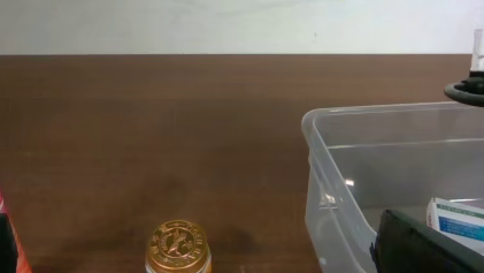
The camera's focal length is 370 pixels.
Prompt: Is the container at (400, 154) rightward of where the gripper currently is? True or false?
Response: True

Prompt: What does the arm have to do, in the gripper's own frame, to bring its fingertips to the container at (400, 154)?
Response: Go 6.7 inches right, 4.2 inches down and 7.5 inches forward.

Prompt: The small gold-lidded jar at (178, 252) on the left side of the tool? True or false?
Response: True

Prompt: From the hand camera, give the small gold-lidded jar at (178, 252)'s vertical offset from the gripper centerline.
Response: You need 4.7 inches down.

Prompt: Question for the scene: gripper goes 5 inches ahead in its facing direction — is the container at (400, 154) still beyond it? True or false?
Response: True

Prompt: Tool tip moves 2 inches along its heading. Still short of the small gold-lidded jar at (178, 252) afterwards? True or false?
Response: True

